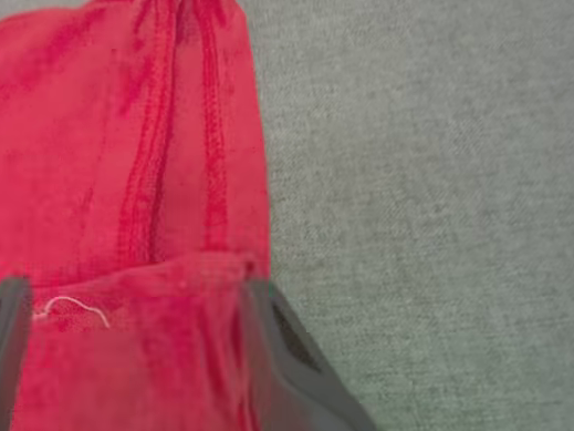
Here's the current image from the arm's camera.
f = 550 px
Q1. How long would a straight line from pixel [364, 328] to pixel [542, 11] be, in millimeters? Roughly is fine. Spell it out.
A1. one hundred twenty-six millimetres

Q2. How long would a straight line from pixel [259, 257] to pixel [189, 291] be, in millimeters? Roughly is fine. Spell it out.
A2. twenty-seven millimetres

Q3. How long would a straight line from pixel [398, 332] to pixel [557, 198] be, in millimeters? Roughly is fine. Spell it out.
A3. fifty-eight millimetres

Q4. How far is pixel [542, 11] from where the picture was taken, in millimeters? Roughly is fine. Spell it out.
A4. two hundred five millimetres

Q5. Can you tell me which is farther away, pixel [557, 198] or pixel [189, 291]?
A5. pixel [557, 198]

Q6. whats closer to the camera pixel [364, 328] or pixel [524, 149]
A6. pixel [364, 328]

